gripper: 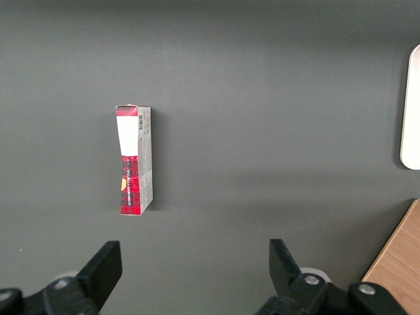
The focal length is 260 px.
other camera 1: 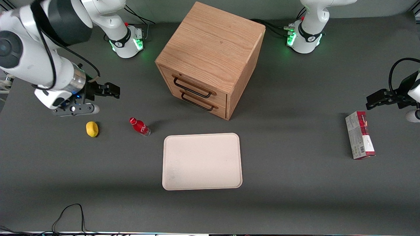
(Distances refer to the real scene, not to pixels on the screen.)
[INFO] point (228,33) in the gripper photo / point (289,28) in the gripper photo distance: 121 millimeters
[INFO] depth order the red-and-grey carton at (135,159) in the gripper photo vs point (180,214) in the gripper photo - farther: point (180,214) in the gripper photo
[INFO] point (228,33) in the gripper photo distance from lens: 502 millimeters
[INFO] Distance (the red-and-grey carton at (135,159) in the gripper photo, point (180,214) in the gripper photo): 185 millimeters
